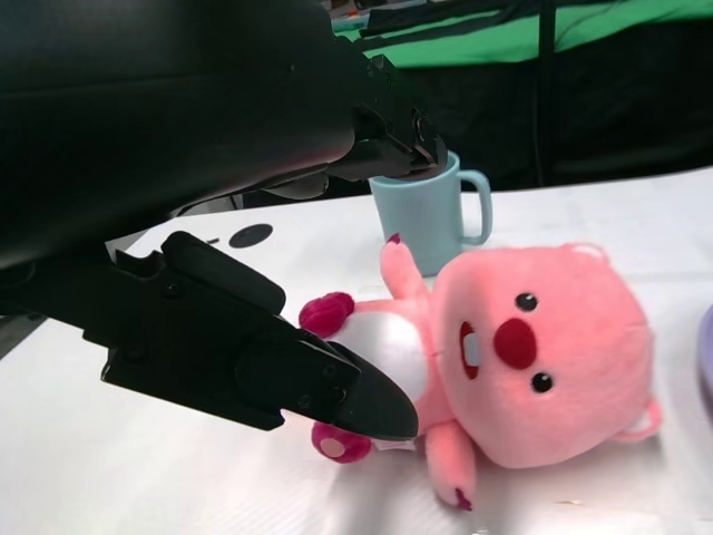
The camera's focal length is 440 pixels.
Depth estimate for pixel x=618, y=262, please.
0.370 m
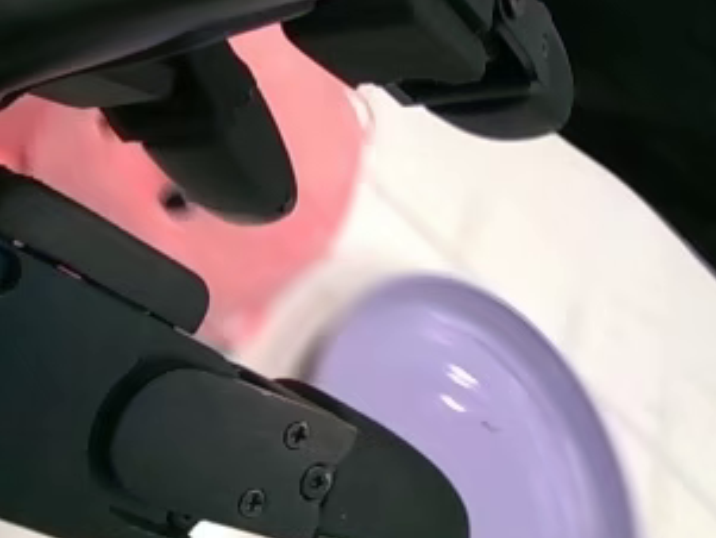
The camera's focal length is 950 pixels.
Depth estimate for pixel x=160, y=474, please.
0.102 m
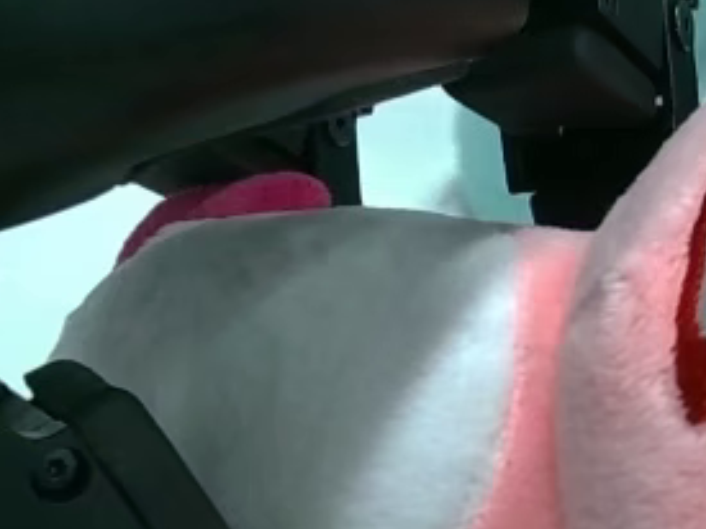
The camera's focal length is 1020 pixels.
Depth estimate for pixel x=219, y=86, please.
0.074 m
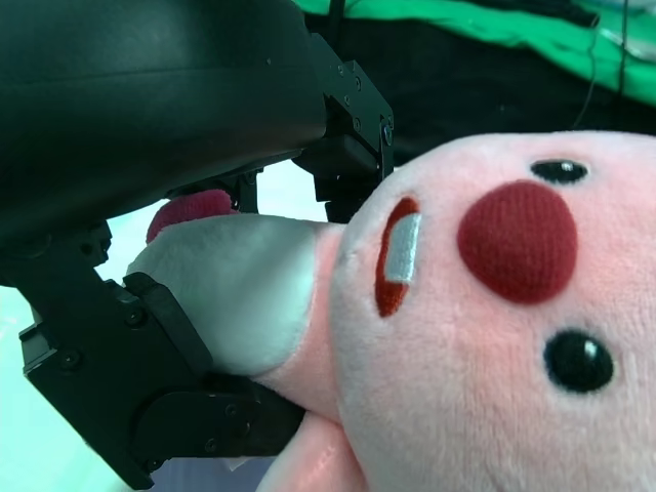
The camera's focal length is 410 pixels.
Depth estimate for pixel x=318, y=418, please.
0.089 m
